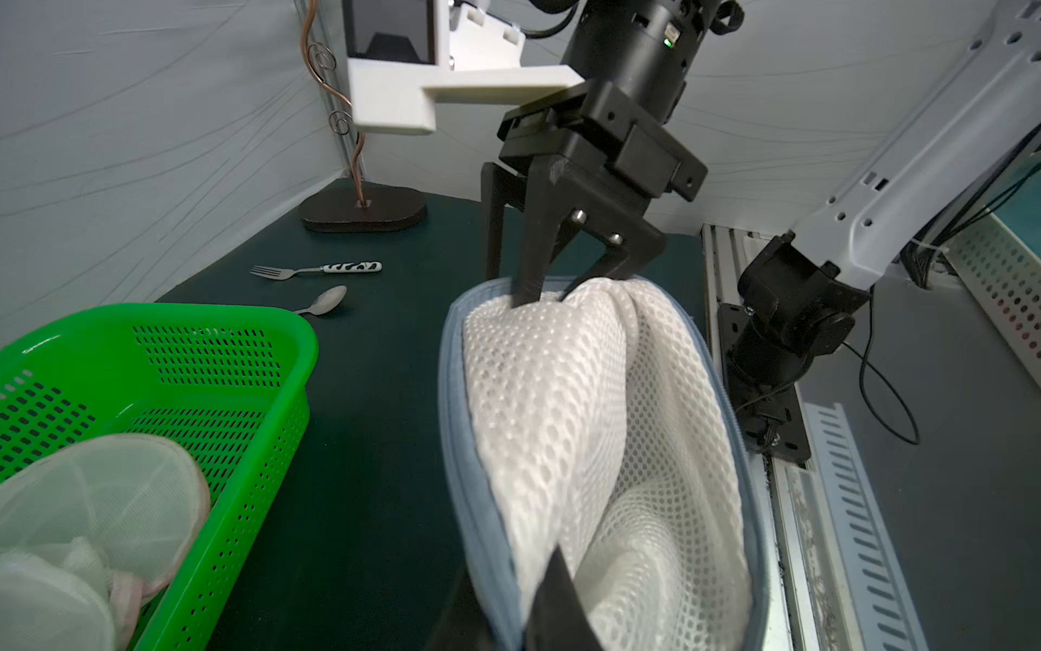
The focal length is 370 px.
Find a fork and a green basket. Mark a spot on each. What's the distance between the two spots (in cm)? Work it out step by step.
Fork: pixel (352, 267), depth ≈ 53.6 cm
Green basket: pixel (193, 374), depth ≈ 37.2 cm
Offset across the image ≈ 15.1 cm
Depth offset = 53.6 - 37.2 = 16.4 cm
Distance = √(offset across the image² + depth offset²) = √(15.1² + 16.4²) = 22.3 cm
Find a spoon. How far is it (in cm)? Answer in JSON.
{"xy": [331, 297], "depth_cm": 47.9}
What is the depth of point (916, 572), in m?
0.29
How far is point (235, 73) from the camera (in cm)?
55.9
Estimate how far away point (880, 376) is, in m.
0.41
